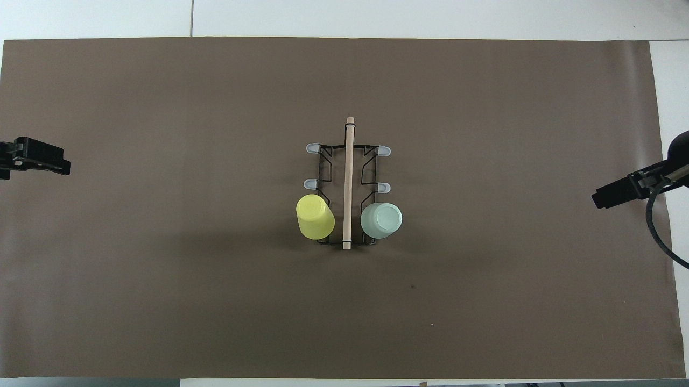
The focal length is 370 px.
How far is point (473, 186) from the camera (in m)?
0.857
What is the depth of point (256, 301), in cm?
83.5
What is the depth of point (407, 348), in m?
0.817
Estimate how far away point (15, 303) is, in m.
0.827
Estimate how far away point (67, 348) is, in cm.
81.4
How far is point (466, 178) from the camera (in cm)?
86.5
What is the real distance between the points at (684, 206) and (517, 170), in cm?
38.7
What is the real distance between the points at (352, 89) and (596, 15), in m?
0.635
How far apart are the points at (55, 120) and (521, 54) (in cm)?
113.2
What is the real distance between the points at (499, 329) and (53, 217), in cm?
104.6
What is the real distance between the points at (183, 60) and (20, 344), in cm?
73.5
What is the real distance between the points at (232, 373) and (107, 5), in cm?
93.7
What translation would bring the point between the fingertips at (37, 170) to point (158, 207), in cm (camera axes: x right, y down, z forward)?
2.9, 6.7, 29.9
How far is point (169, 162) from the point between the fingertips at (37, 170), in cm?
32.0
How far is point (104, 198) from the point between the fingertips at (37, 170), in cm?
32.1
